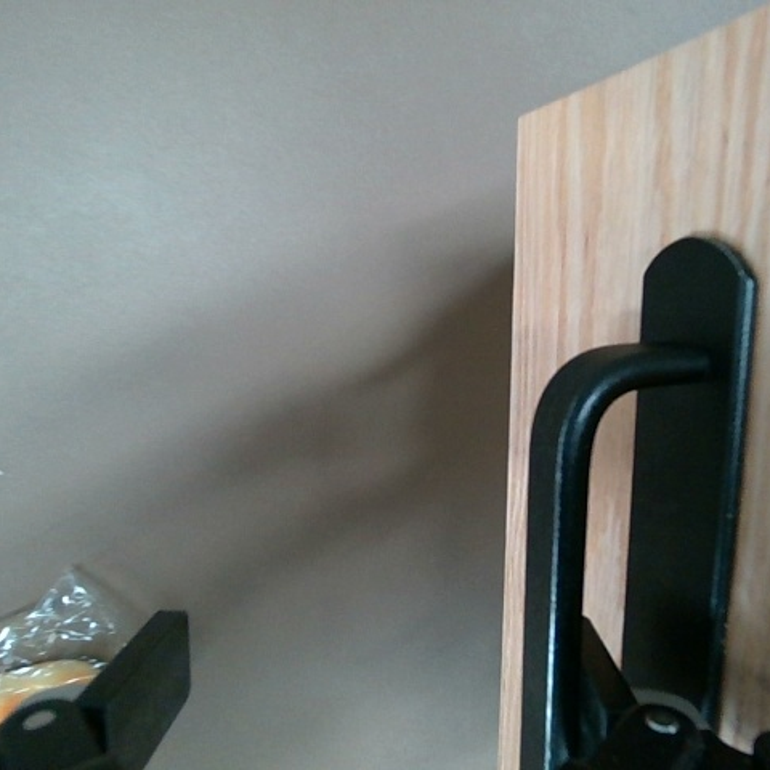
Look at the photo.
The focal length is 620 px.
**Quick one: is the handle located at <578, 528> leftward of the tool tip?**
No

